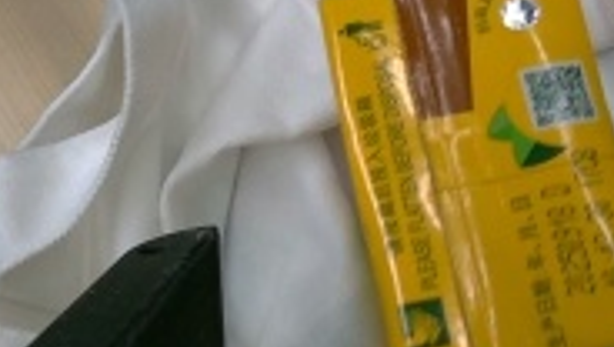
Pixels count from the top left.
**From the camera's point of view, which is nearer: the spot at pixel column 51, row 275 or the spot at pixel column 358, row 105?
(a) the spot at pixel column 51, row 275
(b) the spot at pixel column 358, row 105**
b

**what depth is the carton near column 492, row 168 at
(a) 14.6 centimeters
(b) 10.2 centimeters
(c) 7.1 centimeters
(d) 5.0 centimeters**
b

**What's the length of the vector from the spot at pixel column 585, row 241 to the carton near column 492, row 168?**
1.7 centimeters

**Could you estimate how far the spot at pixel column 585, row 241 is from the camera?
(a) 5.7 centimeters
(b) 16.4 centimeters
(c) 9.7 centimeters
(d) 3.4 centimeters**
c

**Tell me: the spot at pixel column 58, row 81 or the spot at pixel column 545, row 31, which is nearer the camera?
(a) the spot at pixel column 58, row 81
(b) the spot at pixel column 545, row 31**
b

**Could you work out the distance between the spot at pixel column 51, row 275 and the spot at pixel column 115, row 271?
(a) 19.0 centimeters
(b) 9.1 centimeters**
b

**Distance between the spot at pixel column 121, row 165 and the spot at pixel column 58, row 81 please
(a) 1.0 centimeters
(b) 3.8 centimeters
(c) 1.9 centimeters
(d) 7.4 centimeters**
d

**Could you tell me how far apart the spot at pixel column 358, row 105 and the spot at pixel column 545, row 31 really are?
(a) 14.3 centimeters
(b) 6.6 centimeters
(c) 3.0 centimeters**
c

